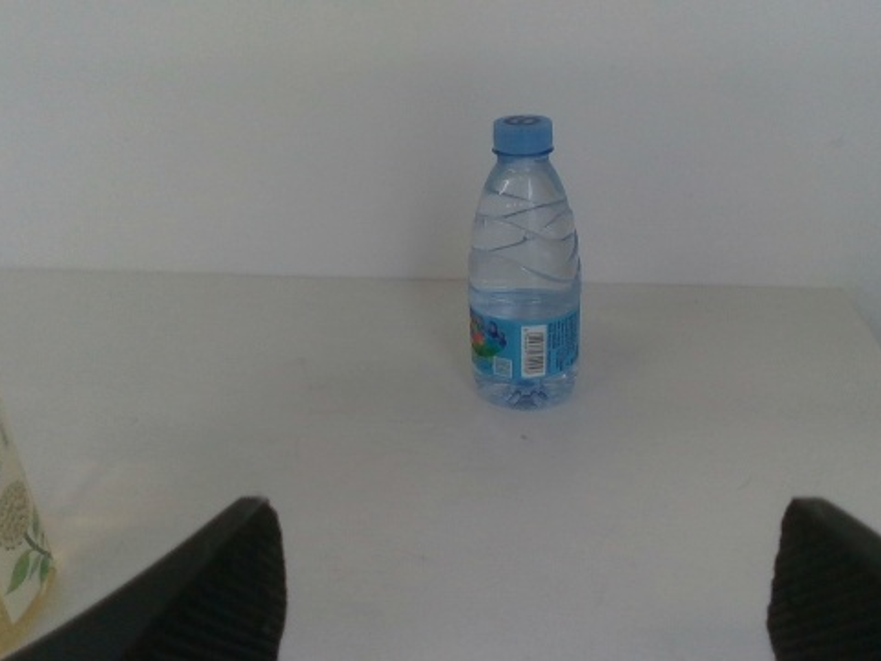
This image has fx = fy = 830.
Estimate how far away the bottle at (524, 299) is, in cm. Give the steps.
Actual span ≈ 16.7 cm
Edges: (524, 116), (524, 408)
Span in the image = 408 − 116 = 292 px
Depth = focal length × actual span / span in the image = 830 × 16.7 / 292 = 47.5 cm
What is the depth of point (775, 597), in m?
0.118
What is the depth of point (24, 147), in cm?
65.1
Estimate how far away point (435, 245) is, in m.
0.660
